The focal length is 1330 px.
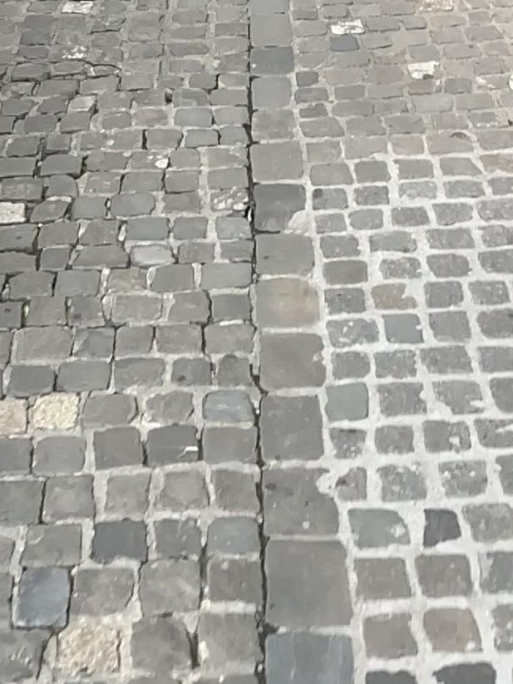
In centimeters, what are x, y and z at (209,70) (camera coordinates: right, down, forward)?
(-13, -73, 353)

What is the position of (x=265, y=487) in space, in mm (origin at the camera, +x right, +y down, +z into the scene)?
(15, 243, 2301)

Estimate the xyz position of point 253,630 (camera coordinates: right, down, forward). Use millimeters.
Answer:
(-5, 428, 2063)

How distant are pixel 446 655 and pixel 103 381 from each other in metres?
0.85

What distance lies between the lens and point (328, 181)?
10.0 ft

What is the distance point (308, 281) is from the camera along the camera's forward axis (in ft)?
9.04

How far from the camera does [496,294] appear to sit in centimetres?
270

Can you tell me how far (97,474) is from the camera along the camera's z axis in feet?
7.62

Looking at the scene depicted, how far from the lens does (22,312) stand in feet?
8.83

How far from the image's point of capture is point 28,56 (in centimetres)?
361

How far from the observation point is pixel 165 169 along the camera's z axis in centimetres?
313

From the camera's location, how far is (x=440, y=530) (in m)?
2.21

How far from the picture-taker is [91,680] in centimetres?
199
